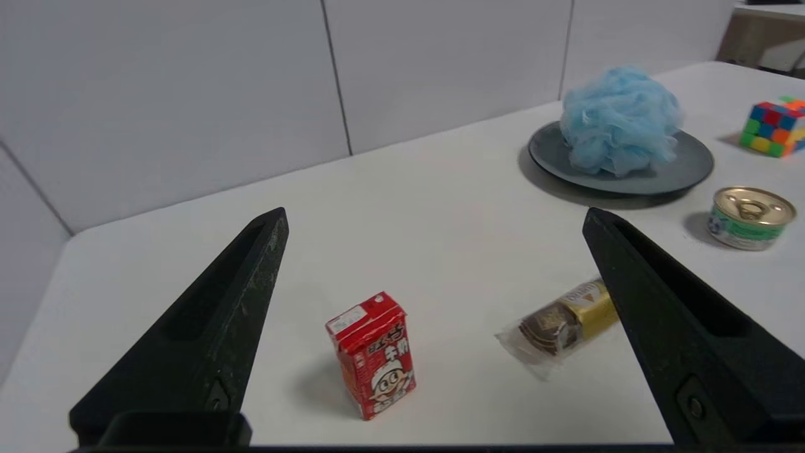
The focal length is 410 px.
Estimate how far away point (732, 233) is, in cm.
39.7
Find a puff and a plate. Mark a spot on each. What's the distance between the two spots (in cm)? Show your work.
Puff: pixel (619, 119), depth ≈ 46.7 cm
Plate: pixel (688, 166), depth ≈ 50.7 cm
Difference in the image plane ≈ 11.9 cm
Depth difference = 50.7 − 46.7 = 4.0 cm
Distance = √(difference in the image plane² + depth difference²) = √(11.9² + 4.0²) = 12.6 cm
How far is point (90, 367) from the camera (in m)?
0.367
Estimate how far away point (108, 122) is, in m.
0.492
